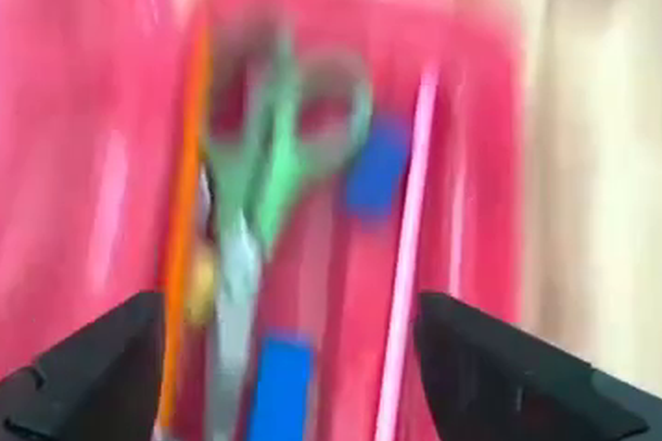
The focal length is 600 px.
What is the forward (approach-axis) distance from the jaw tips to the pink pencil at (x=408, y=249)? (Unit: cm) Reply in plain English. The approach-axis offset between the TCP and the pink pencil at (x=408, y=249) is 13.6 cm.
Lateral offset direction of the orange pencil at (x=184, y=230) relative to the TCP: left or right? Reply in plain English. The lateral correction needed for the orange pencil at (x=184, y=230) is to the left.
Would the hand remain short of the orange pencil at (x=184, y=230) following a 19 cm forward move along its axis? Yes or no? No.
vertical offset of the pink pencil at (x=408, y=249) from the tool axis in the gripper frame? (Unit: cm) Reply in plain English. The up/down offset of the pink pencil at (x=408, y=249) from the tool axis, in gripper coordinates, is 4.4 cm down.
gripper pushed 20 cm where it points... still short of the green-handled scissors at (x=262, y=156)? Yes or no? No.
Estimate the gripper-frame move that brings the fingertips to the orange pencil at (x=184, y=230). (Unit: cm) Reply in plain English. The TCP reaches the orange pencil at (x=184, y=230) after a tool-frame translation of 3.5 cm left, 3.1 cm down and 12.5 cm forward.
